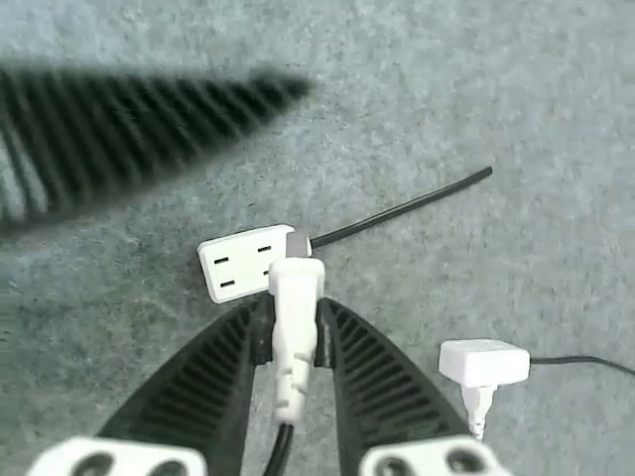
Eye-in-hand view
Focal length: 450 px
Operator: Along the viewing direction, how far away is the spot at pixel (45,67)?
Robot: approximately 8.0 in
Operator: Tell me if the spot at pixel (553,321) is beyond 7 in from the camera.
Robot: yes
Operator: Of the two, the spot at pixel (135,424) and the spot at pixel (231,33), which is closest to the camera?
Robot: the spot at pixel (135,424)
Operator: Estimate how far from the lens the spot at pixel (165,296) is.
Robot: approximately 9.0 in
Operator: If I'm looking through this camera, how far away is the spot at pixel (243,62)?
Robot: approximately 8.9 in
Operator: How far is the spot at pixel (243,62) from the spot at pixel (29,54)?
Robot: approximately 3.8 in
